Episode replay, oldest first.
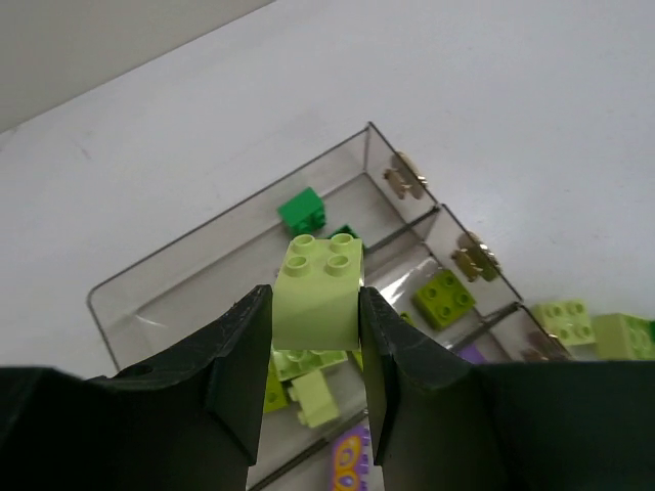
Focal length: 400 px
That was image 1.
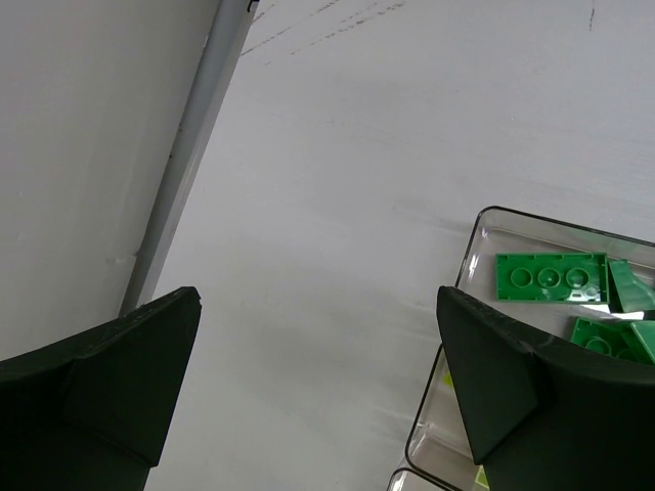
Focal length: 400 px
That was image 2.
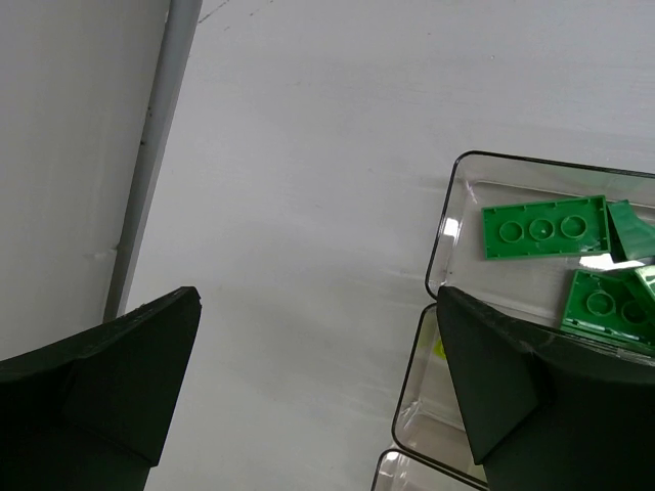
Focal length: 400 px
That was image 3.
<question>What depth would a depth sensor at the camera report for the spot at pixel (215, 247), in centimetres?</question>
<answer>33.6</answer>
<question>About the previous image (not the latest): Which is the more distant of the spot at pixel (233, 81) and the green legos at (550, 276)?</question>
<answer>spot at pixel (233, 81)</answer>
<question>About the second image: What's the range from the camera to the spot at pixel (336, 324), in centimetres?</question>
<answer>31.4</answer>
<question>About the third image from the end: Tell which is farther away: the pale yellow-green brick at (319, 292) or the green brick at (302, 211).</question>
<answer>green brick</answer>
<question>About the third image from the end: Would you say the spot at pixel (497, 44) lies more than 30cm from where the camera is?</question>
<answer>Yes</answer>
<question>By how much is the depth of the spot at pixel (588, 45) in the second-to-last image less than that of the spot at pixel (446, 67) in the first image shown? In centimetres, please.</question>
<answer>10.3</answer>
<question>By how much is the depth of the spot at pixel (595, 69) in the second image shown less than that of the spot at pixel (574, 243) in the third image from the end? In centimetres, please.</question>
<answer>4.8</answer>
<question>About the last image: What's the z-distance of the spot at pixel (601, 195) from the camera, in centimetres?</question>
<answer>21.3</answer>
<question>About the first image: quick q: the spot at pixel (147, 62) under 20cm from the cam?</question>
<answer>No</answer>
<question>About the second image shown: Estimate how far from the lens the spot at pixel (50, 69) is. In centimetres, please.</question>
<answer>34.4</answer>
